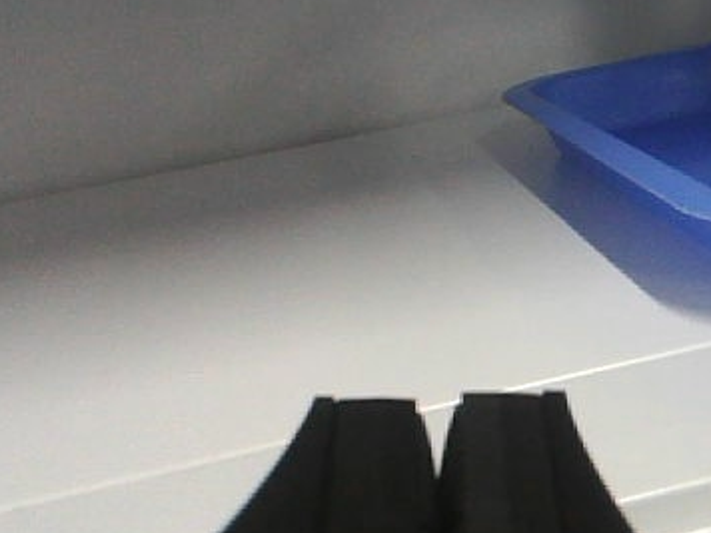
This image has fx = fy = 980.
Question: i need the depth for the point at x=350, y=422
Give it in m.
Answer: About 0.106 m.

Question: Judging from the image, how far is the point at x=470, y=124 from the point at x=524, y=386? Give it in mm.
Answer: Roughly 320 mm.

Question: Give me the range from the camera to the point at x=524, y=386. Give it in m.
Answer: Somewhere near 0.248 m.

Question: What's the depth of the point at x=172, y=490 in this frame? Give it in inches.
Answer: Its depth is about 9.2 in.

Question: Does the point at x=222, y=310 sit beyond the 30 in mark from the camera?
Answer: No

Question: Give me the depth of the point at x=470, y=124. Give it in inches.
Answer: 21.5 in, roughly.

